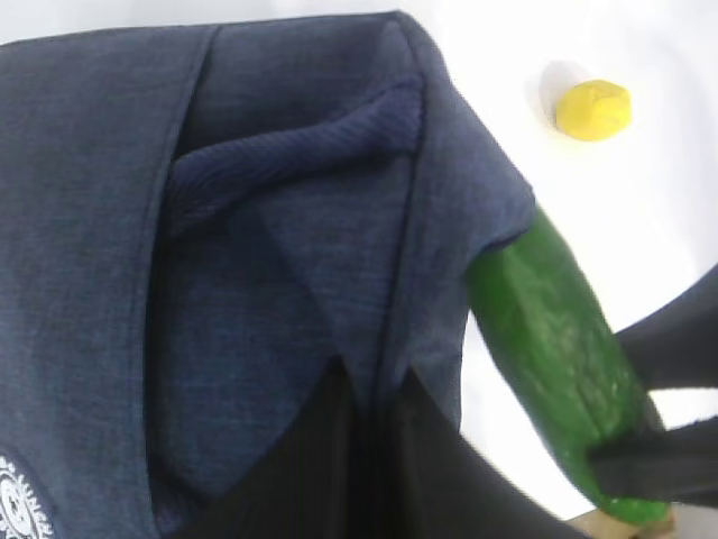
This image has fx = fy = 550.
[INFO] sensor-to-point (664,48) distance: 21in
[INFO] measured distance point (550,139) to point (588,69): 3in
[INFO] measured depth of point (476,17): 17in
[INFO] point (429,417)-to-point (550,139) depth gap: 15in
